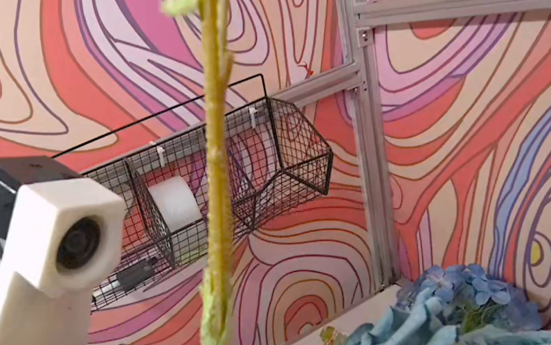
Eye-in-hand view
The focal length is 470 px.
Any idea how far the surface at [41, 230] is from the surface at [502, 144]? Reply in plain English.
Looks like 672 mm.

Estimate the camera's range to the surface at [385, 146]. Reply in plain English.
I'd estimate 877 mm.

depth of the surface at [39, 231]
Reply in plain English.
Roughly 130 mm.

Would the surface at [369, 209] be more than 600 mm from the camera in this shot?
Yes.

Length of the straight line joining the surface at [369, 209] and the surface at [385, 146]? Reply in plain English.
Best guess: 117 mm.

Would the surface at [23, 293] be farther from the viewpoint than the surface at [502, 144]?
No.

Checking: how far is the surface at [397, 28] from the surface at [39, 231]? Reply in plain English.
I get 715 mm.

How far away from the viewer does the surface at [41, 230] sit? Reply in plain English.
About 130 mm.

